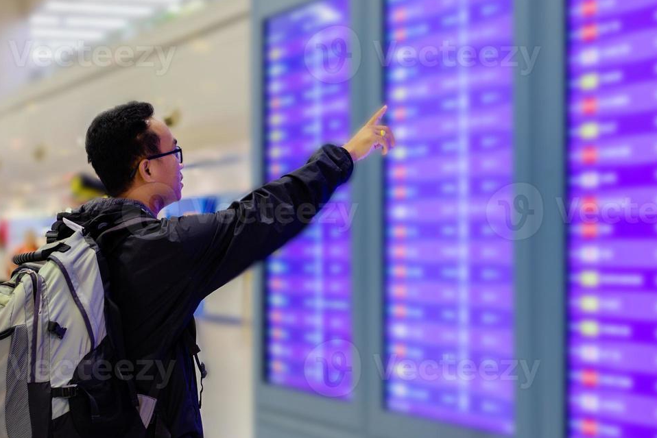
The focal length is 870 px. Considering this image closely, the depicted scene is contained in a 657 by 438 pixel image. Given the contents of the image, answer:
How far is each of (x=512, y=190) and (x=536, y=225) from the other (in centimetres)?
16

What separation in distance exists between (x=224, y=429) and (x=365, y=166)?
78.7 inches

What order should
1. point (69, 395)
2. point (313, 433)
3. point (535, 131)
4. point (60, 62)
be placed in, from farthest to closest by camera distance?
point (60, 62) > point (313, 433) > point (535, 131) > point (69, 395)

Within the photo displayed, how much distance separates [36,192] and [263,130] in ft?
14.6

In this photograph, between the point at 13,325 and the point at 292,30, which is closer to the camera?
the point at 13,325

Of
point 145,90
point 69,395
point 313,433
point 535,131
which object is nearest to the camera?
point 69,395

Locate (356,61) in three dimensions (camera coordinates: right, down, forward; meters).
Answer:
(0.12, -0.64, 3.55)

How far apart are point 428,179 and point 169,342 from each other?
1.62 metres

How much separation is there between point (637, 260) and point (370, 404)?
133 cm

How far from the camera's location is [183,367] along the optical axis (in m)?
1.85

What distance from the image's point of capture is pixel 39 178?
784 centimetres

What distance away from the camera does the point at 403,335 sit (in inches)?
130

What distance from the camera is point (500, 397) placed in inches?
114

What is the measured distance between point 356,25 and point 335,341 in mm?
1317

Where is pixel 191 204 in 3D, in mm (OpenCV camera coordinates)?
(-422, -44, 2715)

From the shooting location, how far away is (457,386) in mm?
3070

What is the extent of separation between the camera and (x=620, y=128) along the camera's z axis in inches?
99.7

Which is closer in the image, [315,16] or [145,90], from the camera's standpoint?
[315,16]

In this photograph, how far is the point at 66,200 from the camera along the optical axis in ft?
21.2

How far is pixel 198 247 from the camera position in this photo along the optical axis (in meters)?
1.78

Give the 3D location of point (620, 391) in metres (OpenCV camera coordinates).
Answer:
(0.87, 0.51, 2.52)

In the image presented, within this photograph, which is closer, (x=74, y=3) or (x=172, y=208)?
(x=172, y=208)

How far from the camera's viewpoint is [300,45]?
153 inches
